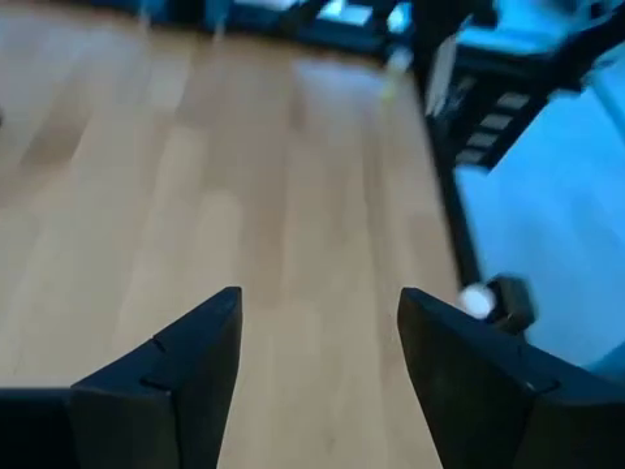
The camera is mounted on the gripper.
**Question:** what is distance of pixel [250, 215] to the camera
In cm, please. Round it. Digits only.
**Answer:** 45

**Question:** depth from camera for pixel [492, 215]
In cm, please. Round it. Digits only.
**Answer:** 175

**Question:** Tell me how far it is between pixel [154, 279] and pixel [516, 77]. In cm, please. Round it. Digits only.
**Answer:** 63

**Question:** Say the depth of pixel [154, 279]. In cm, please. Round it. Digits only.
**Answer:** 38

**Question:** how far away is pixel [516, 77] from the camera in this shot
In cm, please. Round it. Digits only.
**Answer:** 69

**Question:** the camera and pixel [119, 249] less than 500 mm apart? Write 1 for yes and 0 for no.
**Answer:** 1

